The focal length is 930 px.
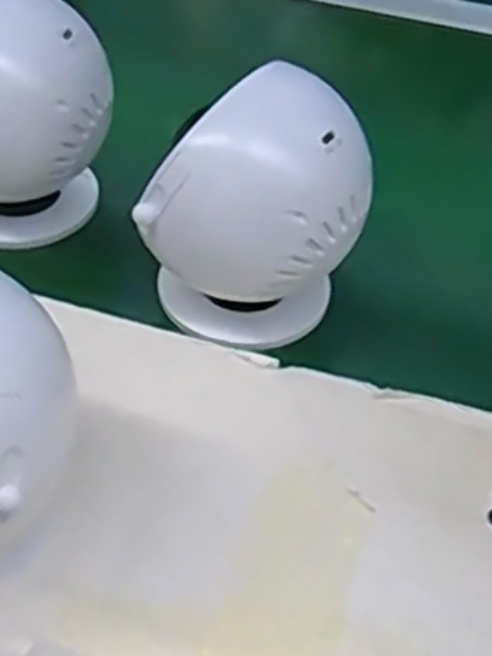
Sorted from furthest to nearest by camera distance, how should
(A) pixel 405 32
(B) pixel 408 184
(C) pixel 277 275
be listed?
(B) pixel 408 184 > (A) pixel 405 32 > (C) pixel 277 275

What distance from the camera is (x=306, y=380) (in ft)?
1.391

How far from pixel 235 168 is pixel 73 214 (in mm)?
159

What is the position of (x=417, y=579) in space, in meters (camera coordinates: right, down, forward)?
(0.065, 0.096, 0.362)

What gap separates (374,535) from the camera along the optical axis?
1.226 ft

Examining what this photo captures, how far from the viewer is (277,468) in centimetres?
39.2

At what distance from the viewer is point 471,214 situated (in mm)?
1305

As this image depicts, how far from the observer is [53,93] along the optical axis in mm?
432

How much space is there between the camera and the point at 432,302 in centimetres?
137.8

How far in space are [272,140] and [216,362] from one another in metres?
0.105

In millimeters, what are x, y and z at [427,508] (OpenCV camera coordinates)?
(74, 73, 384)

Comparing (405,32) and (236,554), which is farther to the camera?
(405,32)

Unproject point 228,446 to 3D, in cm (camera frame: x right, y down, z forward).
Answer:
(-0.8, 5.0, 39.5)

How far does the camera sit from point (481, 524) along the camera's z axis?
1.247 feet

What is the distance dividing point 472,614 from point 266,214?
17.4cm

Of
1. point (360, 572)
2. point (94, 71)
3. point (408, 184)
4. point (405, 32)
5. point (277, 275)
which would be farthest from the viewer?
point (408, 184)

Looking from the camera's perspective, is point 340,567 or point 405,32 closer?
point 340,567

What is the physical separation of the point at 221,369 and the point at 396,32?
1.636 feet

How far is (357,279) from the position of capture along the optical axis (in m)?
1.376

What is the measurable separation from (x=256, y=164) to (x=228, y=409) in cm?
10.7

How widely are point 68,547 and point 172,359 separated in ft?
0.319

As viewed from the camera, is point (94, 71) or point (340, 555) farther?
point (94, 71)

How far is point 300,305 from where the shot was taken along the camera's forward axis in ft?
1.524
